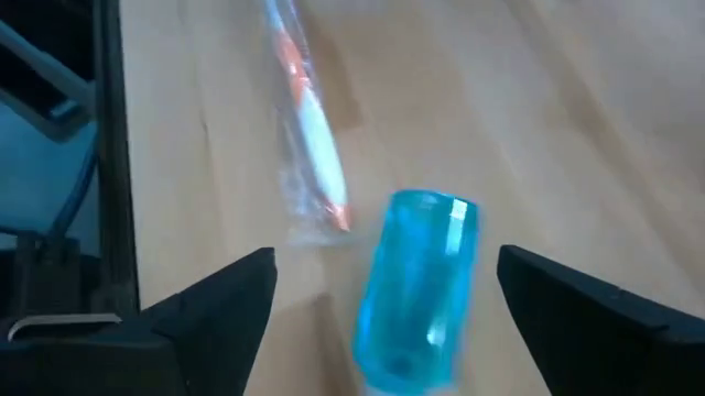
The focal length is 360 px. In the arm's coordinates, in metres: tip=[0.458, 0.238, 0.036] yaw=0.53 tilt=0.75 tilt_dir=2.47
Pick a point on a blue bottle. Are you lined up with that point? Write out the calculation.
Blue bottle: at (416, 295)
Spot straight below the gripper: (407, 266)
Offset right in the picture ≈ 0.003 m
Offset up in the picture ≈ -0.010 m
Picture right, in the arm's axes = (cos(yaw), sin(yaw)) = (cos(0.53), sin(0.53)) = (0.863, 0.506)
Picture up, in the arm's axes = (-sin(yaw), cos(yaw)) = (-0.506, 0.863)
Move = offset right · picture right + offset up · picture up = 0.003 · (0.863, 0.506) + (-0.010) · (-0.506, 0.863) = (0.008, -0.007) m
New position = tip + move = (0.458, 0.238) + (0.008, -0.007) = (0.466, 0.231) m
Distance to move = √(0.008² + (-0.007)²) = 0.011 m
Lined up (within 0.02 m)? 0.011 < 0.02, so yes
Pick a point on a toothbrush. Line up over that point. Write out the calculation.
Toothbrush: at (320, 143)
Spot straight below the gripper: (407, 266)
Offset right in the picture ≈ -0.040 m
Offset up in the picture ≈ 0.060 m
Picture right, in the arm's axes = (cos(yaw), sin(yaw)) = (cos(0.53), sin(0.53)) = (0.863, 0.506)
Picture up, in the arm's axes = (-sin(yaw), cos(yaw)) = (-0.506, 0.863)
Move = offset right · picture right + offset up · picture up = -0.040 · (0.863, 0.506) + 0.060 · (-0.506, 0.863) = (-0.065, 0.032) m
New position = tip + move = (0.458, 0.238) + (-0.065, 0.032) = (0.393, 0.270) m
Distance to move = √((-0.065)² + 0.032²) = 0.072 m
Lined up already (within 0.02 m)? 0.072 ≥ 0.02, so no
